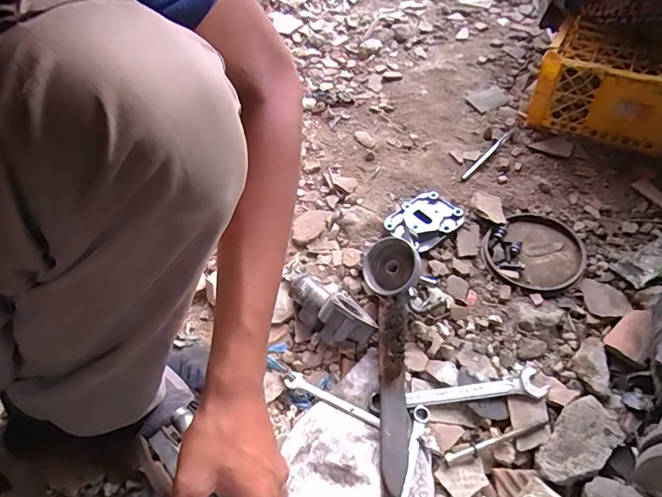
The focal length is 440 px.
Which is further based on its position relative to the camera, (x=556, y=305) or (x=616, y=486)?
(x=556, y=305)

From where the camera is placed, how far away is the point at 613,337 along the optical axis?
0.541 metres

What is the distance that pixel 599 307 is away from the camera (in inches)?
22.47

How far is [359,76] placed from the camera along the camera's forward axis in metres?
0.868

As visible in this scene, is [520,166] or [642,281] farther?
[520,166]

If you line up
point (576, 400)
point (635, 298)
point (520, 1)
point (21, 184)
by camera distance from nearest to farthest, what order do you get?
1. point (21, 184)
2. point (576, 400)
3. point (635, 298)
4. point (520, 1)

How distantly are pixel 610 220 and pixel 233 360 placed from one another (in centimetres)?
59.8

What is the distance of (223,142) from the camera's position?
0.212m

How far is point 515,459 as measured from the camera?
18.97 inches

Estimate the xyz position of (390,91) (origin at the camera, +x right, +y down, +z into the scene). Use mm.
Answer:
(115, -304, 846)

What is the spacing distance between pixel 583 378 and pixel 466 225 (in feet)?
0.844

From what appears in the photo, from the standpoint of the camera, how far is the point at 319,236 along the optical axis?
2.219ft

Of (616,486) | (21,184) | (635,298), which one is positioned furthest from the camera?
(635,298)

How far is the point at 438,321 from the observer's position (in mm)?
587

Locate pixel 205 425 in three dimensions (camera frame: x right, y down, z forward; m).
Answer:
(-0.091, 0.129, 0.317)

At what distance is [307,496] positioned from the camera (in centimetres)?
44.8

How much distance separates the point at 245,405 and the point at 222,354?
0.043 m

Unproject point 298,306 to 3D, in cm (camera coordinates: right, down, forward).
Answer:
(-4.5, 7.8, 59.2)

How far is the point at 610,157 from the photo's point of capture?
705mm

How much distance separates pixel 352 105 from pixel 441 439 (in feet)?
1.940

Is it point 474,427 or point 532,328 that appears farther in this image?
point 532,328

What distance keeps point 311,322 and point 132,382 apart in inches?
9.97

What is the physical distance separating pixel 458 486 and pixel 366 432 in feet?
0.361
